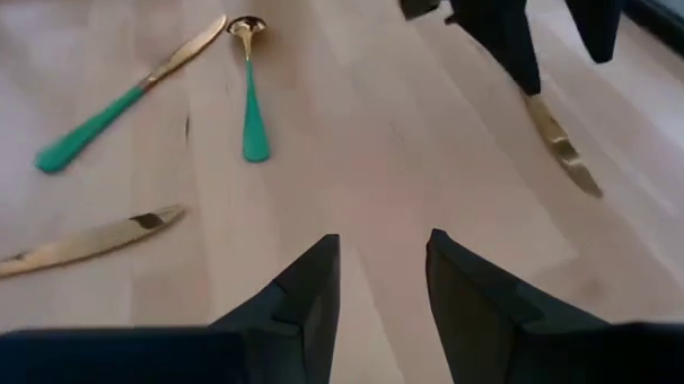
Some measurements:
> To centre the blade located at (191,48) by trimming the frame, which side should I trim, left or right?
Right.
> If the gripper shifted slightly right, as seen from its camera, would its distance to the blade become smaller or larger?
Larger.
